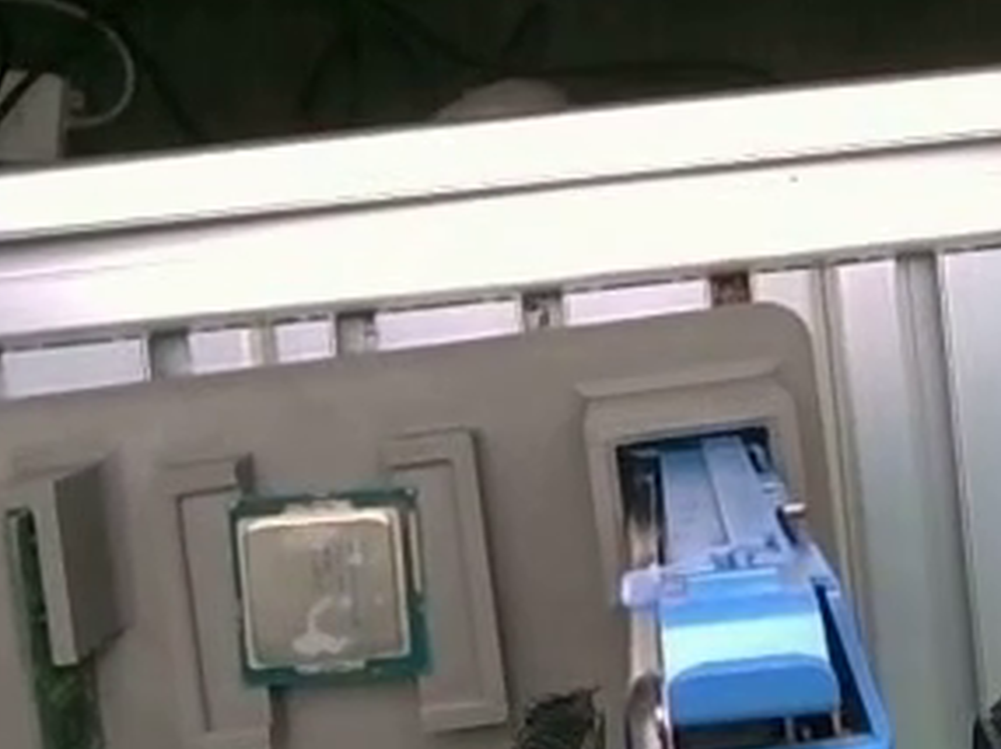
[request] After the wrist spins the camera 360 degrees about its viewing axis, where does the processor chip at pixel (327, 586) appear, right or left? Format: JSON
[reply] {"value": "left"}
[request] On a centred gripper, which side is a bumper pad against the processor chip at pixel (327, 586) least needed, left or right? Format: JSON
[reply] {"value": "right"}
